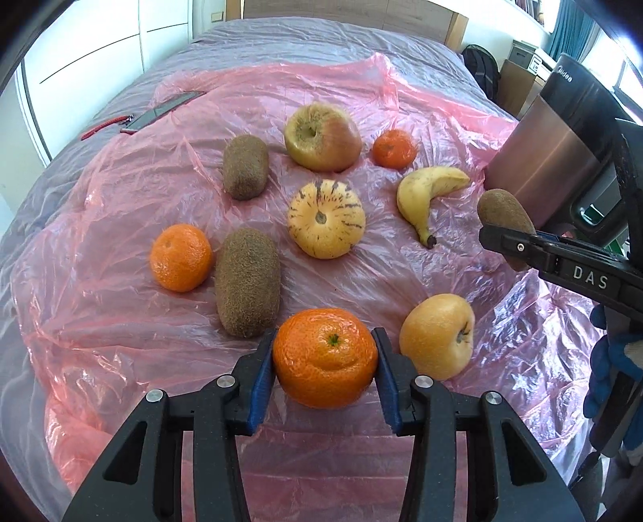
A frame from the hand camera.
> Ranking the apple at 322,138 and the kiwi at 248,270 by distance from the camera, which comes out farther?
apple
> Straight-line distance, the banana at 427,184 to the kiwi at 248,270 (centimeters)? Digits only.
16.5
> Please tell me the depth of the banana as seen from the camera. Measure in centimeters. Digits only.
19.5
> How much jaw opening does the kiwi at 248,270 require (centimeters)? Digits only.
3.9
